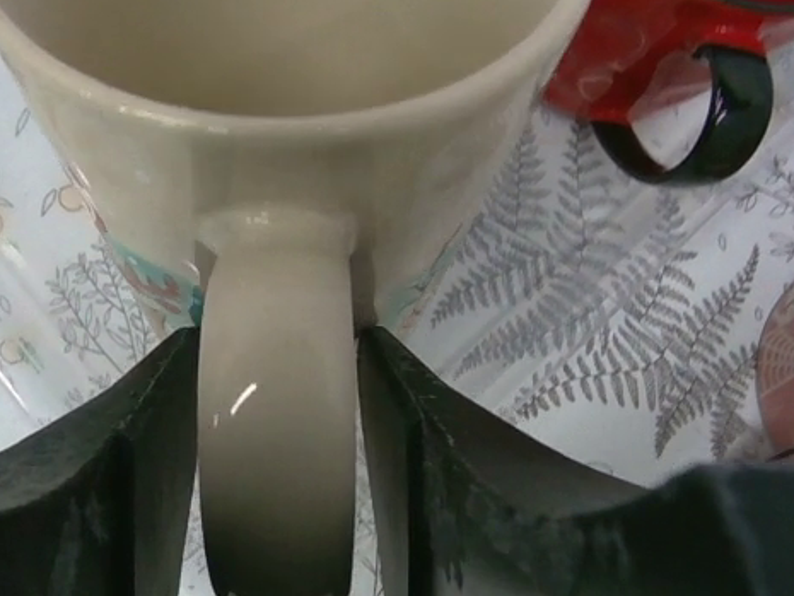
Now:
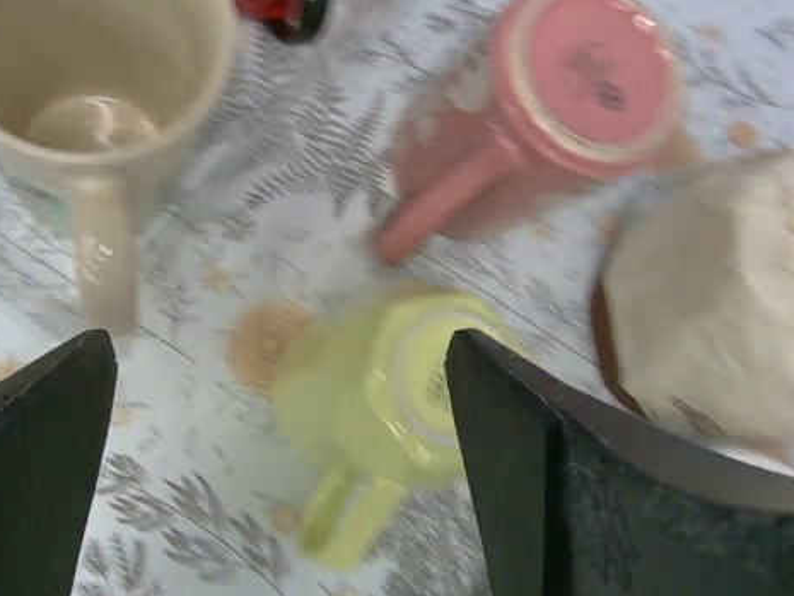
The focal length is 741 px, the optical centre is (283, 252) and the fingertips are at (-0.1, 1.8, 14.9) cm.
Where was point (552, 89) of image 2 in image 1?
out of view
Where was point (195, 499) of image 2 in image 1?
out of view
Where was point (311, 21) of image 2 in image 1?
[713, 160]
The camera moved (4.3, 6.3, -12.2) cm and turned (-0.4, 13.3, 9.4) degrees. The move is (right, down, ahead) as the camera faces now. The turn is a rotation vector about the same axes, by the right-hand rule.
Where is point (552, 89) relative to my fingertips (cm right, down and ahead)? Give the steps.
In image 1: out of view, so can't triangulate
Depth ≈ 28.2 cm
Right of the camera = (x - centre x) * depth / focal length = (552 - 283) * 28.2 / 741 = 10.2 cm
Down from the camera = (y - centre y) * depth / focal length = (89 - 252) * 28.2 / 741 = -6.2 cm
Offset = (right, down, depth) - fingertips = (10.2, -6.2, 28.2) - (-0.1, 1.8, 14.9) = (10.3, -8.0, 13.3) cm
If I closed now, would that point be between the fingertips? no
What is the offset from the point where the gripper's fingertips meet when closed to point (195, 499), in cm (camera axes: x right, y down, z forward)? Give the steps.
In image 1: out of view, so can't triangulate
Depth ≈ 33.1 cm
Right of the camera = (x - centre x) * depth / focal length = (195 - 283) * 33.1 / 741 = -3.9 cm
Down from the camera = (y - centre y) * depth / focal length = (499 - 252) * 33.1 / 741 = 11.0 cm
Offset = (right, down, depth) - fingertips = (-3.9, 11.0, 33.1) - (-0.1, 1.8, 14.9) = (-3.8, 9.2, 18.2) cm
If I closed now, would that point be between the fingertips? no
